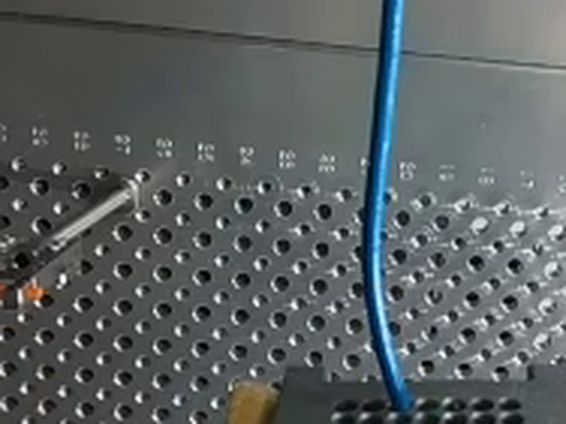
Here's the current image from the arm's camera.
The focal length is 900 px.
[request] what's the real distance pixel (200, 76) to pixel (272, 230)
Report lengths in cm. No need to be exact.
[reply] 8
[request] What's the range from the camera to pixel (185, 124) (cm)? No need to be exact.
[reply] 46
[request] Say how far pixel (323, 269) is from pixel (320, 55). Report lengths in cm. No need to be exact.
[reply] 11
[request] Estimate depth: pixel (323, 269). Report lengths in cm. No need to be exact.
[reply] 47
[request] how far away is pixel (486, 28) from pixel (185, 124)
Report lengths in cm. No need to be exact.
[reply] 15
